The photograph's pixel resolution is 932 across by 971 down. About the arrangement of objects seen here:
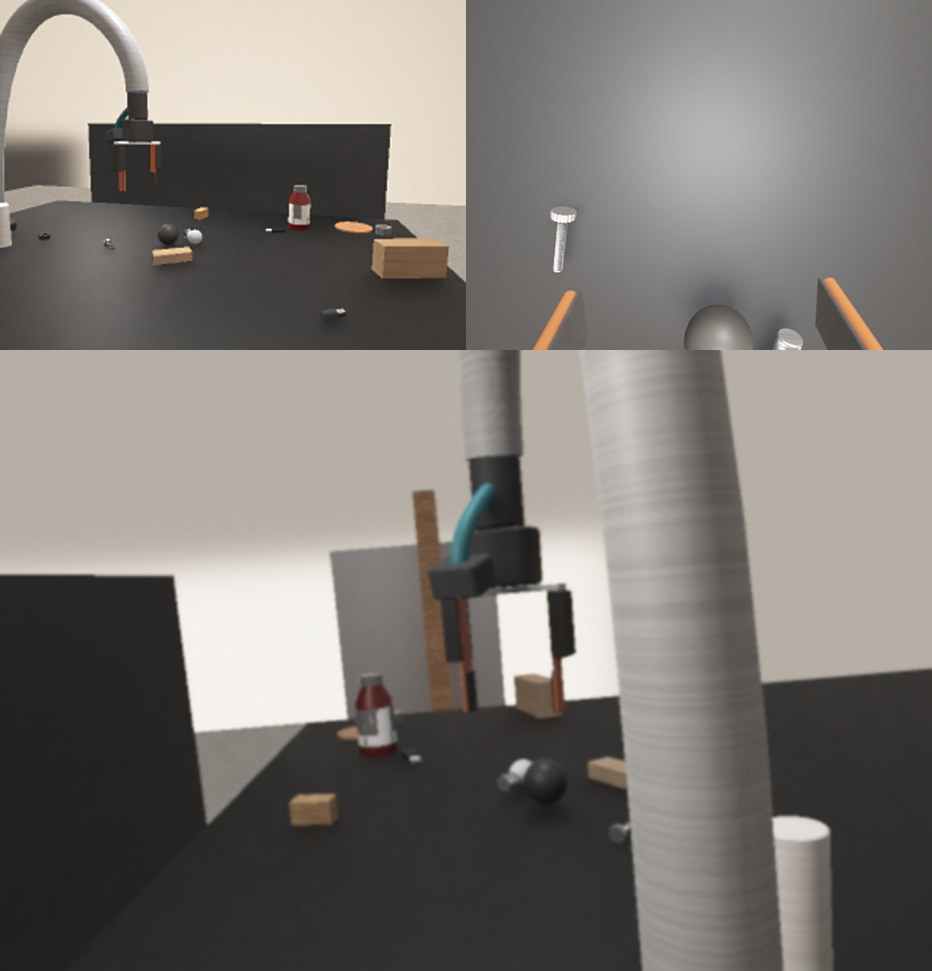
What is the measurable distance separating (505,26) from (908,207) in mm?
258

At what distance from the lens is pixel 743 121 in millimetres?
209

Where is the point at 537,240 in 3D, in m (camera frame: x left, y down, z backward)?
(0.102, 0.041, -0.227)

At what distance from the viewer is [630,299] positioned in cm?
23.9

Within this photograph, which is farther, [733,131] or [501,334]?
[501,334]

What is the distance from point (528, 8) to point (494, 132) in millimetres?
72

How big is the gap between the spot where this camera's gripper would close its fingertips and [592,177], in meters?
0.126

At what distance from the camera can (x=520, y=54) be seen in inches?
7.78

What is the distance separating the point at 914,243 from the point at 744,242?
0.110 meters

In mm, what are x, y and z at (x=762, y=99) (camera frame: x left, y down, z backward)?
(-36, -43, -206)

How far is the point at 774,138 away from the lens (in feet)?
0.694

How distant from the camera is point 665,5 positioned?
19.2cm

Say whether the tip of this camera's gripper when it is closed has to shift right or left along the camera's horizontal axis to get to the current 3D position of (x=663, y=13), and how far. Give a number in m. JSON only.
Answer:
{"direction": "left", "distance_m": 0.020}

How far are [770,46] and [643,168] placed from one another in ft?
0.330

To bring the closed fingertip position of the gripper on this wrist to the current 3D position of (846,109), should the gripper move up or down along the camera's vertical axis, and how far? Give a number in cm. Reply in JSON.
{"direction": "up", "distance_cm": 8.0}

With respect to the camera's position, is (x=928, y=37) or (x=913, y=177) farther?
(x=913, y=177)

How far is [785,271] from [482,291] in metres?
0.199

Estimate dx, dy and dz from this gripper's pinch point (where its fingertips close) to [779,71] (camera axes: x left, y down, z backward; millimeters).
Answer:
(-45, -101, -86)

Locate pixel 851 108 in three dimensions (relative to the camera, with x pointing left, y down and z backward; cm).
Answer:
(-8.8, -3.9, -20.8)

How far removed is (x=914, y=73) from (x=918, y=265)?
0.401 feet

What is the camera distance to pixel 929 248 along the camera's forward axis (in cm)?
23.2

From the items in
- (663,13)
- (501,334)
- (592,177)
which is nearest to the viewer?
(663,13)

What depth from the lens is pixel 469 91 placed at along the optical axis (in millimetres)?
202

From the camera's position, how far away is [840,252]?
0.760ft

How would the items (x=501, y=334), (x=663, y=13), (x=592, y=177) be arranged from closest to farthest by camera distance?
(x=663, y=13) < (x=592, y=177) < (x=501, y=334)

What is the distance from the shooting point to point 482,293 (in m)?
0.236
